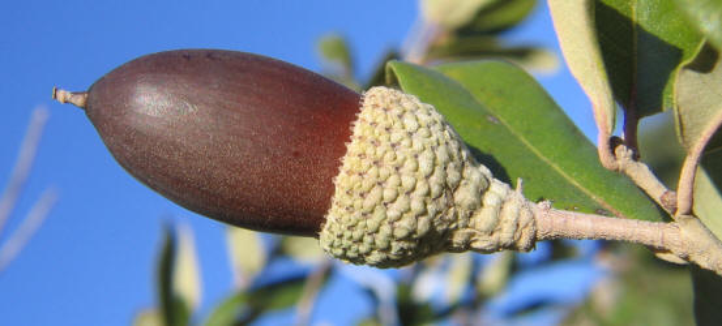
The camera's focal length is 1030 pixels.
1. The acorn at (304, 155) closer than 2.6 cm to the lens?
nope
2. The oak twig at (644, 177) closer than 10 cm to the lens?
yep
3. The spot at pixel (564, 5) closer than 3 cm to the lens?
nope
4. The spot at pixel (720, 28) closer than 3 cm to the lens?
nope
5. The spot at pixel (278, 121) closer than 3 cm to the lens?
nope
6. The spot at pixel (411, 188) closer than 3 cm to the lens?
nope
